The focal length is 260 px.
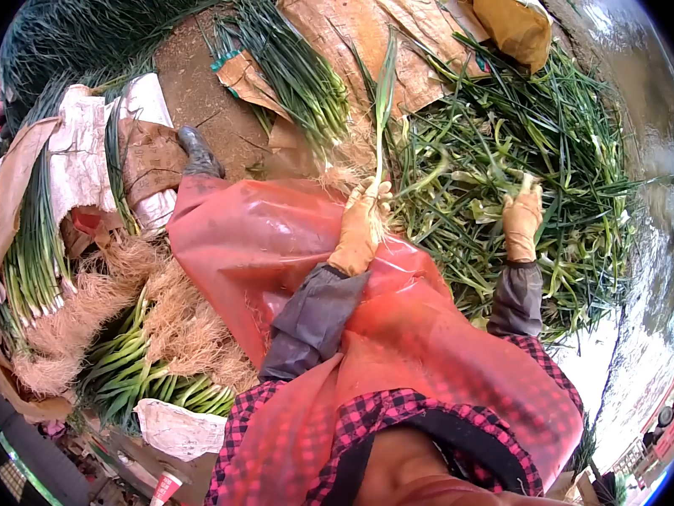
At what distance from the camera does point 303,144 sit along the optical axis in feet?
2.11

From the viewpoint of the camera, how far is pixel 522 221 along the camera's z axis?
366 millimetres

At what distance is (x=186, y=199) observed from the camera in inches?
17.97

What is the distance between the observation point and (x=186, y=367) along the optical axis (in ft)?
1.27

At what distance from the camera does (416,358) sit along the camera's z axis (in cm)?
28.9

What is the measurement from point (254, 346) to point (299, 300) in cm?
16.0

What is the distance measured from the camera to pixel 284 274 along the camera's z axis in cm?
39.5

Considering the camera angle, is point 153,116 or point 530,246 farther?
point 153,116

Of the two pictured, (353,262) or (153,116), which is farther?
(153,116)

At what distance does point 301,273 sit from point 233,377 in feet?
0.93

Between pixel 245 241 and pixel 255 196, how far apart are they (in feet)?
0.26

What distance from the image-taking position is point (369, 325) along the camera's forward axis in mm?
372

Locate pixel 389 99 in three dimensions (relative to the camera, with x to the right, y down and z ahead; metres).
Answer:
(0.117, -0.336, 0.487)

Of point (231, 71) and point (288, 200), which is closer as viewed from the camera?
point (288, 200)

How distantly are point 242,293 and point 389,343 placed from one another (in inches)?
9.71

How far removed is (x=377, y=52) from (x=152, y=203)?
739 millimetres

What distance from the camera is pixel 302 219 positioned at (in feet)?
1.36

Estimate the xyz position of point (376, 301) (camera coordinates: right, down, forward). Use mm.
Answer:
(61, 74, 391)

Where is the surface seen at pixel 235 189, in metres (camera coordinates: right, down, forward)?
(-0.178, -0.113, 0.424)

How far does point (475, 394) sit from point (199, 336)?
459 millimetres

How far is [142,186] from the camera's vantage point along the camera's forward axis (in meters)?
0.53
